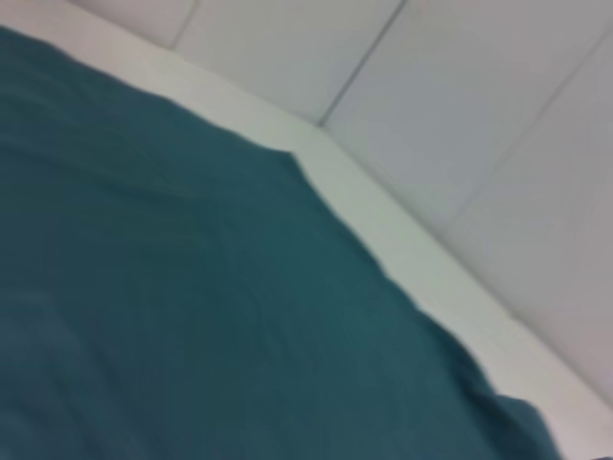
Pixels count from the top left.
Straight-line distance, the spot at pixel column 489, row 88 to the shirt seen at column 192, row 288: seventy-nine centimetres.
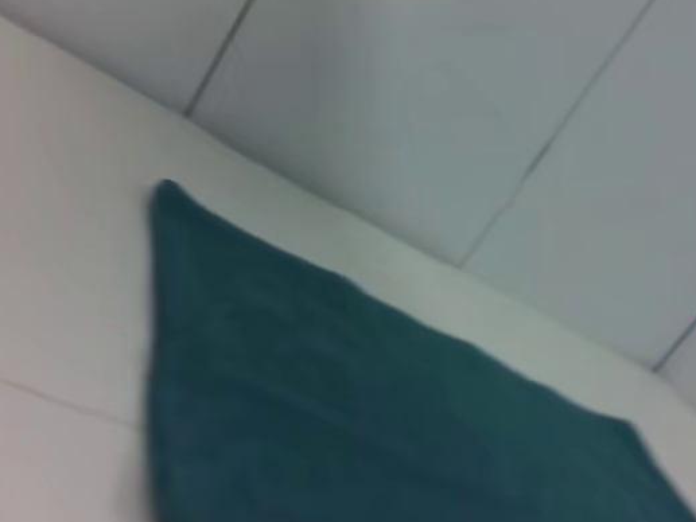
Straight-line distance, the shirt seen at column 384, row 462 to the spot at pixel column 463, row 222: sixty-two centimetres.
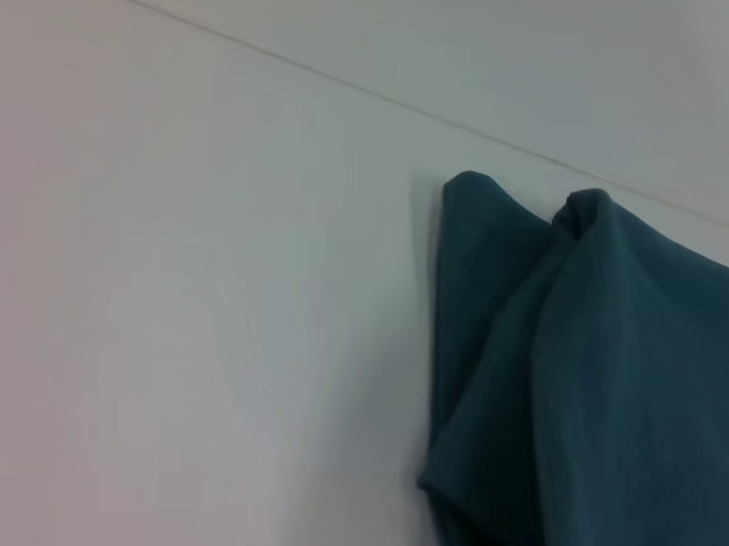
Straight-line distance, the shirt seen at column 618, row 391 to the spot at pixel column 201, row 303: fifteen centimetres.
